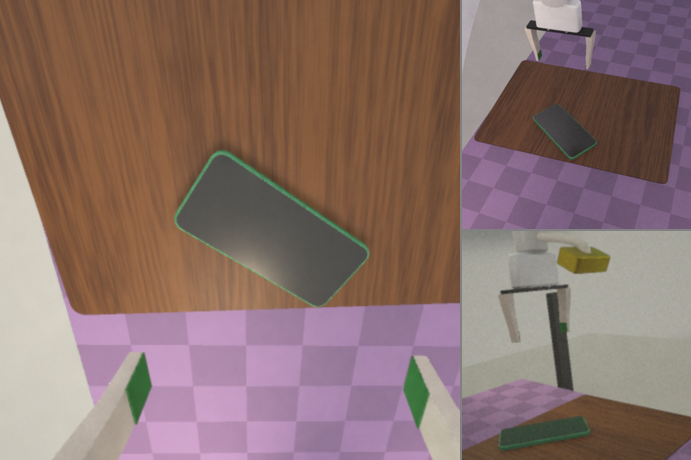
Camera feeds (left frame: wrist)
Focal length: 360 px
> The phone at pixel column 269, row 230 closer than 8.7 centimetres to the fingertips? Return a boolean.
false
